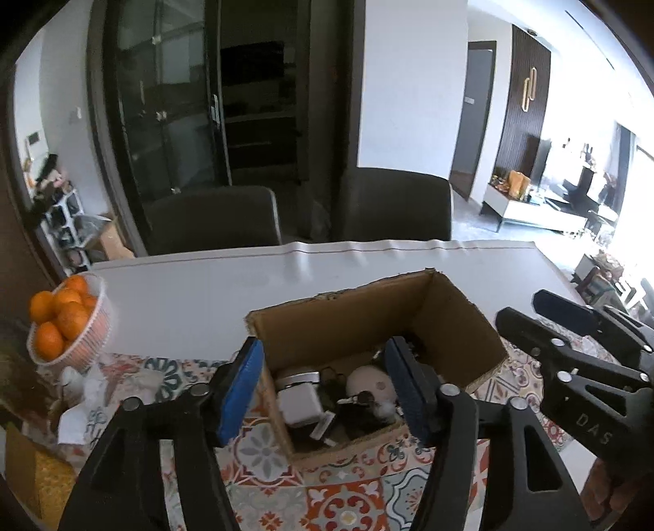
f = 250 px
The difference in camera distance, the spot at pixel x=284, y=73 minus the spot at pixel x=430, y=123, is 1.13 m.
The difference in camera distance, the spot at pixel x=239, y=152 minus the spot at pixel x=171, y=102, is 1.86 m.
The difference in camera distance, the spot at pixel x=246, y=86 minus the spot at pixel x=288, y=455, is 2.18 m.
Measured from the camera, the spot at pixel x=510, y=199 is 1.89 m away.
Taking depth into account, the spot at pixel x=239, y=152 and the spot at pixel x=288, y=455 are 3.36 m apart.
